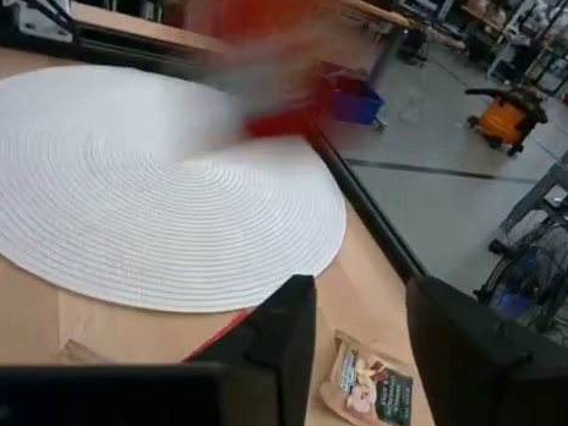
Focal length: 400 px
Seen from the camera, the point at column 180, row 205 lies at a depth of 37.0 cm.
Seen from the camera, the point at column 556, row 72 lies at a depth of 404.2 cm.
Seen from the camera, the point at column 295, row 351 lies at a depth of 7.0 cm.
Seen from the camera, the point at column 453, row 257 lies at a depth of 197.0 cm.
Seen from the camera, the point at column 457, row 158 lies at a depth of 300.0 cm.
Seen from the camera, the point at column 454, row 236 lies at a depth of 213.3 cm.
